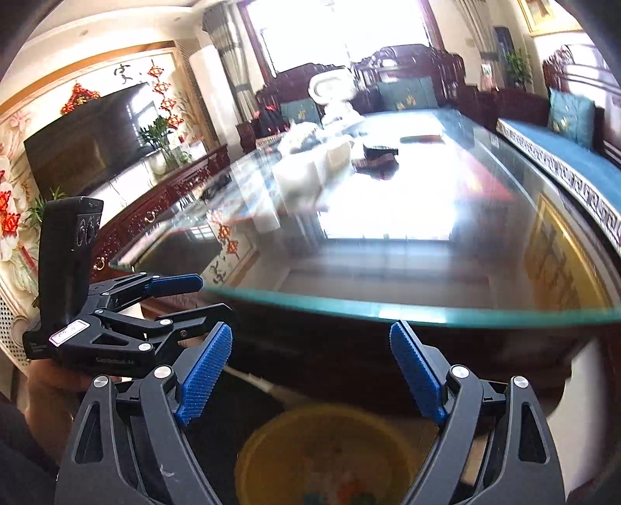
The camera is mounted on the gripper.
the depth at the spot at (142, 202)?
53.6 inches

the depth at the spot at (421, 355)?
3.4 inches

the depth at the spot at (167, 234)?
18.6 inches

